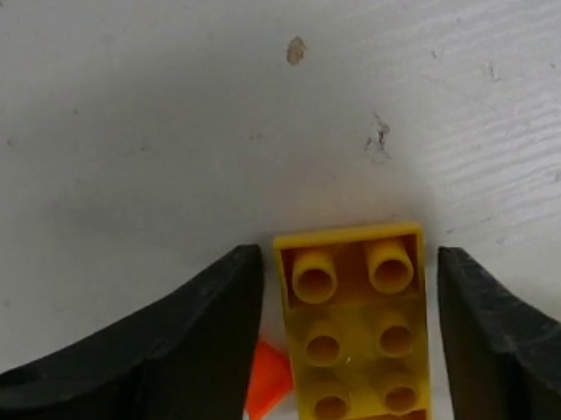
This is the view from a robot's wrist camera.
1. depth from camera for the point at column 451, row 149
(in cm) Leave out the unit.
14.3
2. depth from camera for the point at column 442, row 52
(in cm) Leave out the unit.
13.5
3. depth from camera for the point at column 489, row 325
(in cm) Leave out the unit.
9.1
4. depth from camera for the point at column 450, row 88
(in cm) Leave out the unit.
13.7
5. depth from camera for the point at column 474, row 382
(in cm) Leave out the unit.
9.9
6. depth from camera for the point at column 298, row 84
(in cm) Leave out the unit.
13.8
